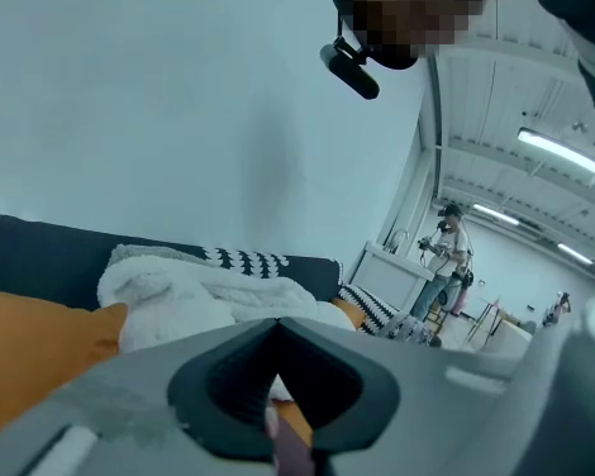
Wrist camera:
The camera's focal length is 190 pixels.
Range to pixel column 132, row 319?
21.0 centimetres
Compared with pixel column 253, row 317, is pixel column 293, row 227 farther from the camera?
Yes
Which has the lower depth value, pixel column 375, row 118 or pixel column 134, row 346?
Pixel column 134, row 346
need distance pixel column 293, row 227 to pixel column 253, row 317
36.8 centimetres
